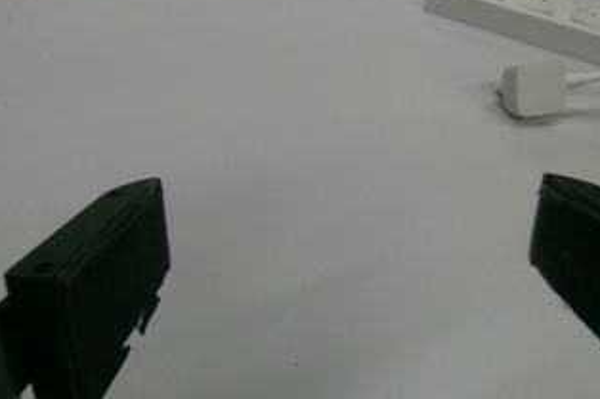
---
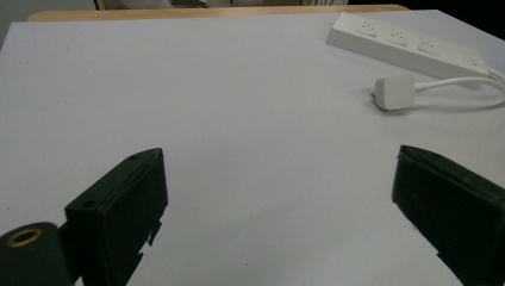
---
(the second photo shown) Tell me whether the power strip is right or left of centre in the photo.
Right

